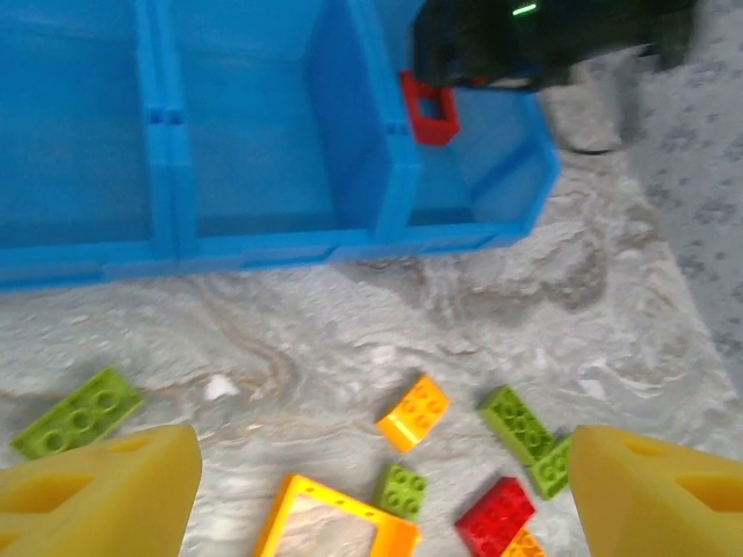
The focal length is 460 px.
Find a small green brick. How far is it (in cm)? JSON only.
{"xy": [504, 411], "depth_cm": 40.1}
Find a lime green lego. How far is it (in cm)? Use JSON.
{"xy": [94, 411], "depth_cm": 27.6}
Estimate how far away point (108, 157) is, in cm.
34.6
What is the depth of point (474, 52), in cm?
28.7
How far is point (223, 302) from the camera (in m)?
0.348
